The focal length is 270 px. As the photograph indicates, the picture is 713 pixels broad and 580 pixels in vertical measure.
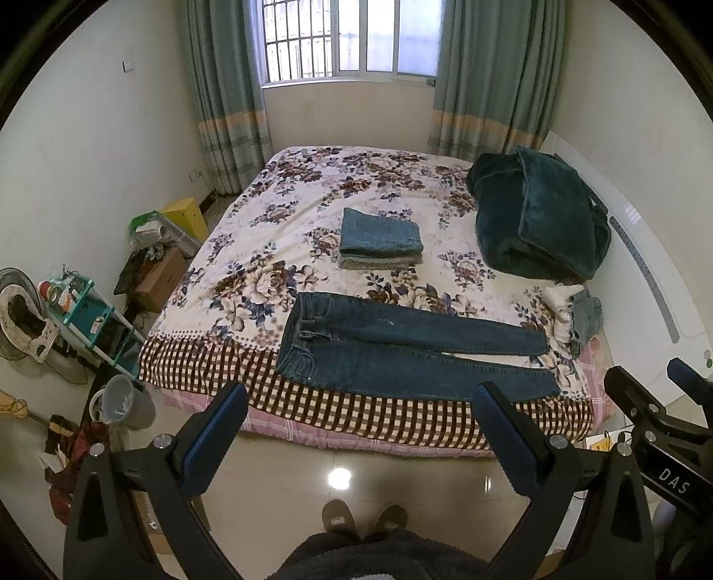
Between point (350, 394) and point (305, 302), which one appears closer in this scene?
point (350, 394)

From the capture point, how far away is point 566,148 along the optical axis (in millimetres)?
1143

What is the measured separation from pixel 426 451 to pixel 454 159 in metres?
1.742

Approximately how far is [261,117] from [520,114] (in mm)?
1900

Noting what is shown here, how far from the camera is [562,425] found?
0.626m

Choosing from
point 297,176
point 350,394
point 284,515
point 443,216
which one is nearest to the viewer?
point 350,394

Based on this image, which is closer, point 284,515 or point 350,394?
point 350,394

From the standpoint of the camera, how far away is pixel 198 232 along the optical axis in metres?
1.676

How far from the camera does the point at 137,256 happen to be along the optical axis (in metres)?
1.265

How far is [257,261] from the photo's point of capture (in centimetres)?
100.6

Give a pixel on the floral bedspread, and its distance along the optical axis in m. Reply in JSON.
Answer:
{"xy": [267, 214], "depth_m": 1.202}

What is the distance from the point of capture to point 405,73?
4.658 feet

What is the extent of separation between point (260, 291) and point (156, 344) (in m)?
0.466

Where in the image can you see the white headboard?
[642,277]

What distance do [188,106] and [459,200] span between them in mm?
2170

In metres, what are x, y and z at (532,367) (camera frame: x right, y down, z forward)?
(0.572, 0.215, 0.752)

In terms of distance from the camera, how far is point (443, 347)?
79.9cm

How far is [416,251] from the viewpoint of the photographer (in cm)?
94.2

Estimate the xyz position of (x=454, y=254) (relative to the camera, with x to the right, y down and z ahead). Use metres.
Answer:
(0.383, -0.201, 1.051)
